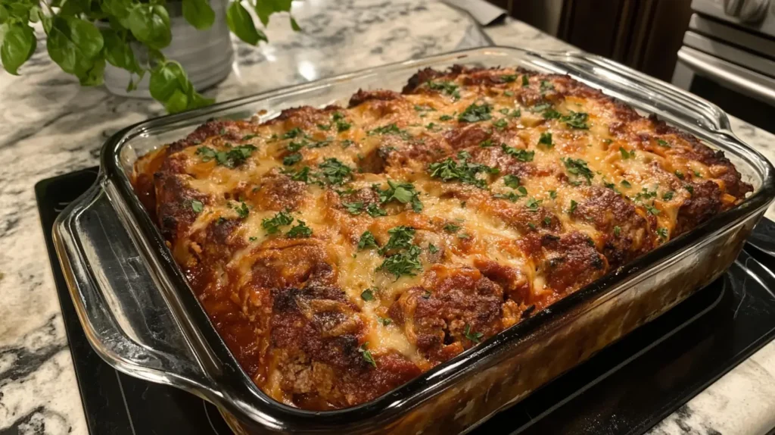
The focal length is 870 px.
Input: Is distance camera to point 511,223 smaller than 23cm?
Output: Nope
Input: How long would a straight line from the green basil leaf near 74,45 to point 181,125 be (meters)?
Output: I get 0.09m.
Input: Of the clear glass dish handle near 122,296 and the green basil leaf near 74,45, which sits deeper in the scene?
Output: The green basil leaf is deeper.
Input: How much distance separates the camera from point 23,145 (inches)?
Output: Roughly 25in.
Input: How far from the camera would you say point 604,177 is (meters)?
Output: The camera is 0.51m from point 604,177.
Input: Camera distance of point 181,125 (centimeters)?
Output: It's roughly 57cm from the lens.
